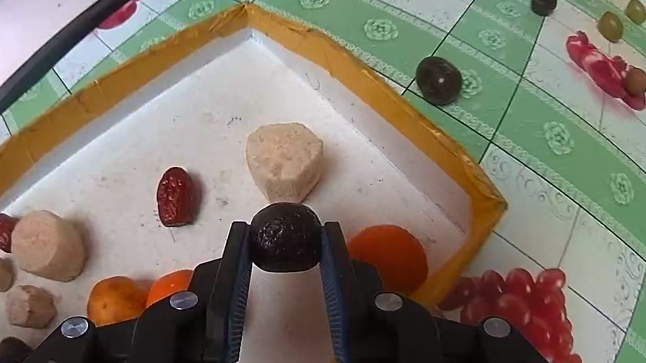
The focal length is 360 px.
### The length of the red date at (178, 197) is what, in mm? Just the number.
29

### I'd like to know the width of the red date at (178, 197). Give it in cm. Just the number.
2.1

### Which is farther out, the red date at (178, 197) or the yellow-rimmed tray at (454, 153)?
red date

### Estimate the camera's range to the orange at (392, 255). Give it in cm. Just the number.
12.5

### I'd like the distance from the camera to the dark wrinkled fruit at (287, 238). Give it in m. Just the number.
0.115

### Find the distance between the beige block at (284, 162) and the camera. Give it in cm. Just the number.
14.9

